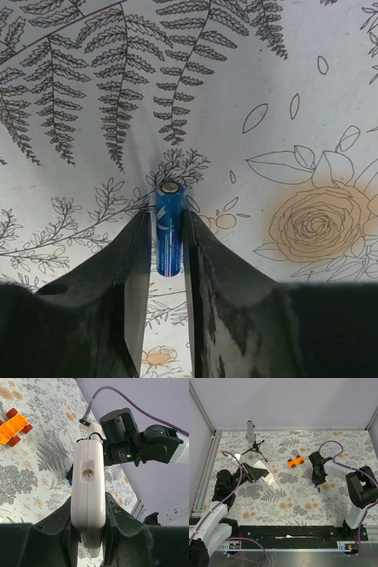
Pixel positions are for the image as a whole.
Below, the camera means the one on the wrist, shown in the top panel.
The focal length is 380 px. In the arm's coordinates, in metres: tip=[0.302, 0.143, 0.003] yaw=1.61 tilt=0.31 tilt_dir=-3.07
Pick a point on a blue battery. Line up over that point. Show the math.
Blue battery: at (169, 230)
Going straight down, the gripper lands at: (166, 220)
Error right in the picture ≈ 0.001 m
Error up in the picture ≈ -0.002 m
Picture right, in the arm's axes = (cos(yaw), sin(yaw)) = (cos(1.61), sin(1.61)) = (-0.039, 0.999)
Picture up, in the arm's axes = (-sin(yaw), cos(yaw)) = (-0.999, -0.039)
Move = error right × picture right + error up × picture up = 0.001 × (-0.039, 0.999) + (-0.002) × (-0.999, -0.039) = (0.002, 0.001) m
New position = tip + move = (0.302, 0.143) + (0.002, 0.001) = (0.304, 0.144) m
Distance to move = √(0.002² + 0.001²) = 0.002 m
Lined up before the move (within 0.02 m)? 0.002 < 0.02, so yes
